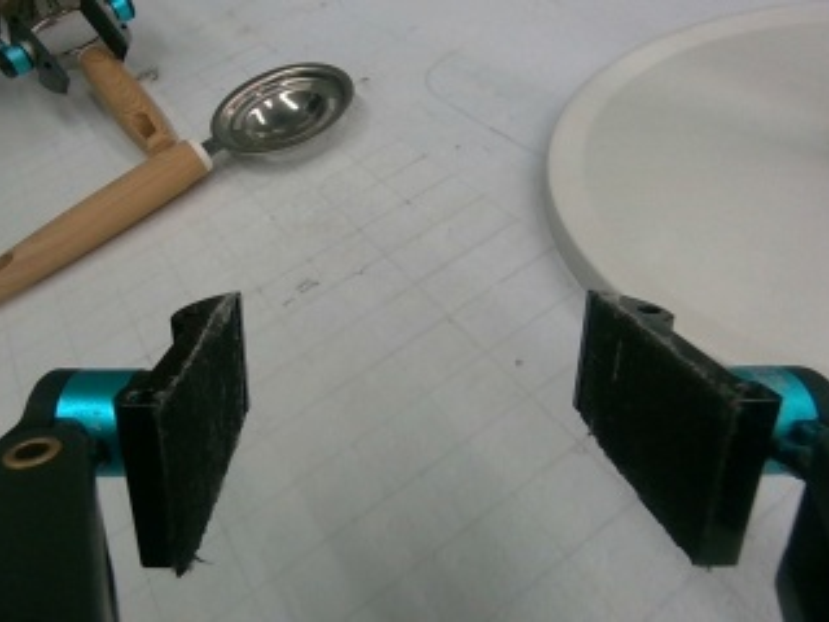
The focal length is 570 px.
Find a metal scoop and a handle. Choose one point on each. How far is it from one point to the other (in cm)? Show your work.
Metal scoop: pixel (288, 104), depth ~ 28.4 cm
Handle: pixel (138, 193), depth ~ 25.0 cm
Gap across the image ~ 8.1 cm
Depth gap = 28.4 - 25.0 = 3.4 cm
Straight-line distance = sqrt(gap across the image**2 + depth gap**2) = sqrt(8.1**2 + 3.4**2) = 8.8 cm
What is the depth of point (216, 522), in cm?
16.2
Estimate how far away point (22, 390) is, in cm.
21.1
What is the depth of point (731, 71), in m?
0.22
